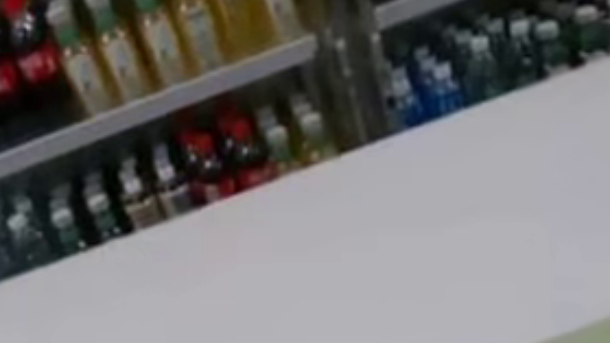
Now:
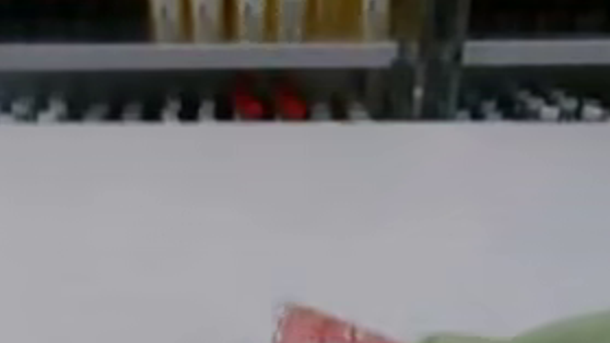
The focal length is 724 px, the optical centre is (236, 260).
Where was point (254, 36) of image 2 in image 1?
[179, 76]
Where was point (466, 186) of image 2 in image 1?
[407, 219]
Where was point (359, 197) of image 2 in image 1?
[313, 268]
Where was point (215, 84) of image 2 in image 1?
[160, 127]
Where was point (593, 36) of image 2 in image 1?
out of view
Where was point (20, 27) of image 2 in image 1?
out of view
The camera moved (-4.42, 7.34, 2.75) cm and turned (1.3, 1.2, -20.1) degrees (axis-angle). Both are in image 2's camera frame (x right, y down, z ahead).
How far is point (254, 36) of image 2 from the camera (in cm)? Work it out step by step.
In image 1: (179, 76)
Lens distortion: small
With the camera's turn undone = (179, 76) rotated by (-1.3, -1.2, 20.1) degrees = (228, 82)
Disparity in y = 82 - 36 = 46 px
Pixels from centre = 82 - 260 = -178 px
Depth = (focal length · move down - pixels from centre · move ahead) / disparity = (724 · 7.34 - (-178) · 2.75) / 46 = (5314.16 - (-489.5)) / 46 = 5803.66 / 46 = 126.2 cm
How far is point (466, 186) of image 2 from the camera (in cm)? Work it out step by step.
In image 1: (407, 219)
Lens distortion: small
With the camera's turn undone = (407, 219) rotated by (-1.3, -1.2, 20.1) degrees = (392, 294)
Disparity in y = 294 - 186 = 108 px
Pixels from centre = 294 - 260 = 34 px
Depth = (focal length · move down - pixels from centre · move ahead) / disparity = (724 · 7.34 - 34 · 2.75) / 108 = (5314.16 - 93.5) / 108 = 5220.66 / 108 = 48.3 cm
